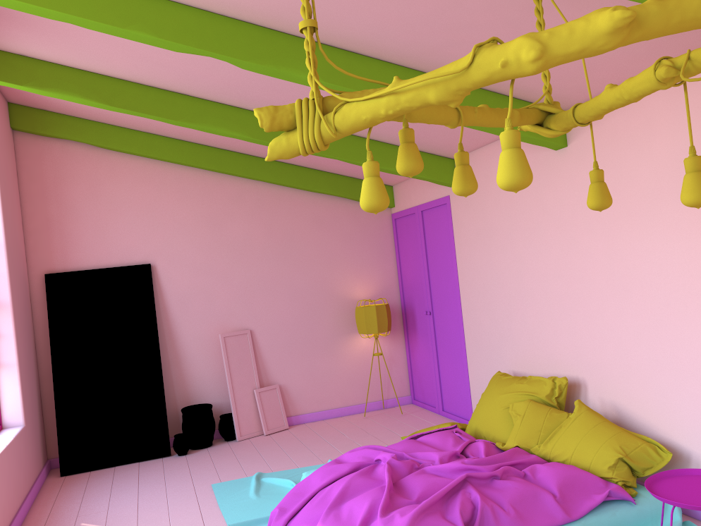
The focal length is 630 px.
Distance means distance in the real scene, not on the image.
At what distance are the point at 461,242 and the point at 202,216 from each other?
3171 millimetres

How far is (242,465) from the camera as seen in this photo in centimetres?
635

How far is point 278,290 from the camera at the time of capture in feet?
26.0

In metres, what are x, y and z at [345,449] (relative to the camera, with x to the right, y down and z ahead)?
(-0.05, 1.96, 6.54)

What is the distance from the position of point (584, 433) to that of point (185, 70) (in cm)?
421

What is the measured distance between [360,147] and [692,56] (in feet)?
14.7

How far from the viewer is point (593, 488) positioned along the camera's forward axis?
4046mm

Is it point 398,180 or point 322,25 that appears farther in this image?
point 398,180

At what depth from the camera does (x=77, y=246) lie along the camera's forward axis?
7.20m

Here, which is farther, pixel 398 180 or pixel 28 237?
pixel 398 180

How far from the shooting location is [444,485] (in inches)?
162

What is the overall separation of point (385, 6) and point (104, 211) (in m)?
4.81

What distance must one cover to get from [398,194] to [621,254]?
3.98 metres

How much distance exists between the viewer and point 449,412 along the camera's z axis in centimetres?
741

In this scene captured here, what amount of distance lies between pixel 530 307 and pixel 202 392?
410 cm

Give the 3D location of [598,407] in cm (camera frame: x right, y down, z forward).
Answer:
(194, 114, 490)

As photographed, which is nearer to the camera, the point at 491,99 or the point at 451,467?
the point at 451,467

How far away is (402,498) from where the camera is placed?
396 centimetres

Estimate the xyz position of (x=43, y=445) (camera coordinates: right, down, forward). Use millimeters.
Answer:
(-3376, 2012, 6824)

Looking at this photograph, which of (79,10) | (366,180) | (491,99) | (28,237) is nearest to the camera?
(366,180)

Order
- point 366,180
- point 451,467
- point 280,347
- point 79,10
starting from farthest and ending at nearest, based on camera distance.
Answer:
point 280,347 > point 451,467 > point 79,10 > point 366,180

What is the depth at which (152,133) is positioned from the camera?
24.3ft

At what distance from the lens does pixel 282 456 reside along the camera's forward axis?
653 cm
